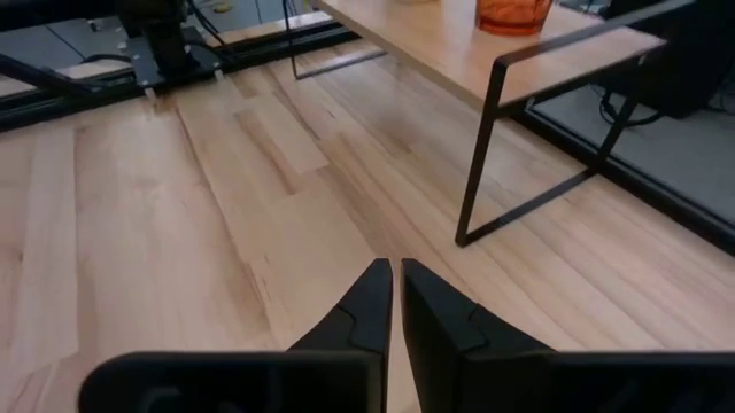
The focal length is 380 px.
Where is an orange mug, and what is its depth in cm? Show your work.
Location: (511, 17)
Endpoints: (477, 17), (546, 17)
Apparent size = 546 - 477 = 69 px
Real size ~ 5.9 cm
Depth = focal length * real size / apparent size = 380 * 5.9 / 69 = 32.5 cm
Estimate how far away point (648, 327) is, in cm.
29.8
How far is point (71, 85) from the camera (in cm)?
52.8
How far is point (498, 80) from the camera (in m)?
0.238
